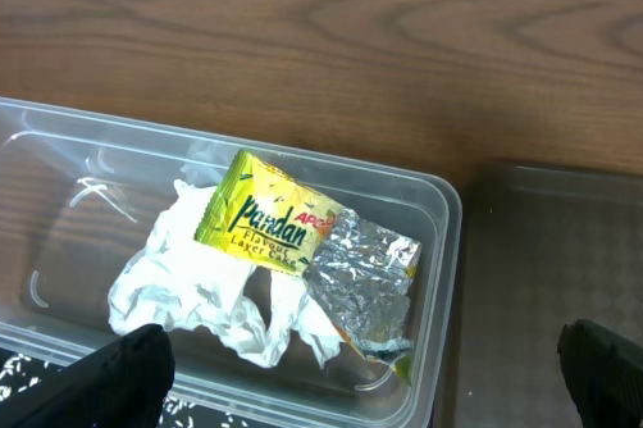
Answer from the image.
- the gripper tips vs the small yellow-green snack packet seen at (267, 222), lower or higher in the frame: lower
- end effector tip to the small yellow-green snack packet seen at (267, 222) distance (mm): 157
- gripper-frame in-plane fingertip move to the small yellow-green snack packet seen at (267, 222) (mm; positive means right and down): [-55, 47]
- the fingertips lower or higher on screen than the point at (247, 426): higher
